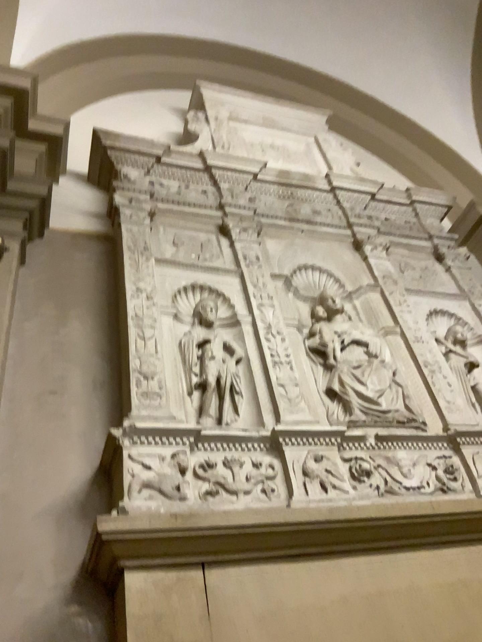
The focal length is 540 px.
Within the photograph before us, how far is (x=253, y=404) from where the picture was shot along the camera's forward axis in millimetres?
2111

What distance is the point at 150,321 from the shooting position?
85.4 inches

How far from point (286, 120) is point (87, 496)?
2.89 m

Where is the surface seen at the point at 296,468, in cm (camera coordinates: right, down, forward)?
(19, 52, 190)

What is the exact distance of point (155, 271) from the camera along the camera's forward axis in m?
2.44

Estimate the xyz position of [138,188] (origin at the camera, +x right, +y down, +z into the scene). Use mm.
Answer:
(-517, -655, 2693)

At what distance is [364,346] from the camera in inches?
98.0

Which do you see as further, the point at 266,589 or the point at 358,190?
the point at 358,190

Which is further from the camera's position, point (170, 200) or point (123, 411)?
point (170, 200)

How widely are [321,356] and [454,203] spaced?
1.96 meters

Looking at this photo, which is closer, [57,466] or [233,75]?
[57,466]

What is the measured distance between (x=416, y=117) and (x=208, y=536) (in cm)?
377

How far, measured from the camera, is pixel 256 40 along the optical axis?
417 centimetres

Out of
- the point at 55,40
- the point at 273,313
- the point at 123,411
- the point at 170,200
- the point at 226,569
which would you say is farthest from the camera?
the point at 55,40

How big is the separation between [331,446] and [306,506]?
1.10ft

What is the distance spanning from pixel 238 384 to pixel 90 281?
0.87 meters

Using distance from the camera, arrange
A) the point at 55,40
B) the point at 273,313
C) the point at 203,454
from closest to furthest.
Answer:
the point at 203,454
the point at 273,313
the point at 55,40

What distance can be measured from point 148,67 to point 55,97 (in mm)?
885

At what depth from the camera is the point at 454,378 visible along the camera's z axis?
2.55 metres

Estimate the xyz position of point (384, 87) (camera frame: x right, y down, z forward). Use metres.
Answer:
(1.12, -1.83, 4.28)

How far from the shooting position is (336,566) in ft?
5.48

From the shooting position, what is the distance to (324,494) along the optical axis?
1.85m

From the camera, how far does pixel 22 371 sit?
207 cm
